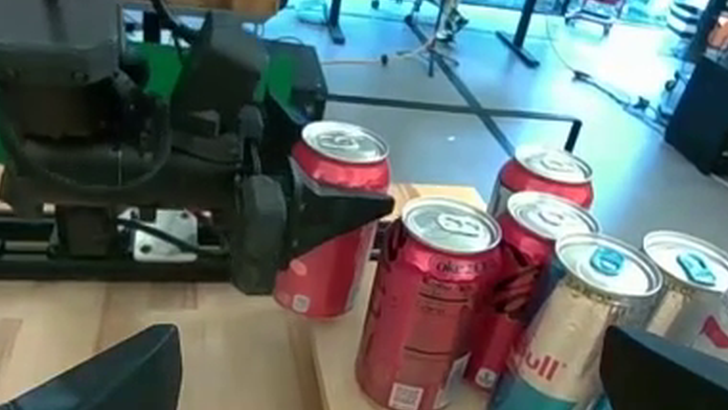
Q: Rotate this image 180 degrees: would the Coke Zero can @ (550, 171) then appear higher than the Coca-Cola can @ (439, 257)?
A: no
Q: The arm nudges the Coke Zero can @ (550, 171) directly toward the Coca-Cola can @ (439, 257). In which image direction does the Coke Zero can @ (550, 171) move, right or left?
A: left
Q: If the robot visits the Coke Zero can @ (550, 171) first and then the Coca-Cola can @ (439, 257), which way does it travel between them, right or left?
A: left
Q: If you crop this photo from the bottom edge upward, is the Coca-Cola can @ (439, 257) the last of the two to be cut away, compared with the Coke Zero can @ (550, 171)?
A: no
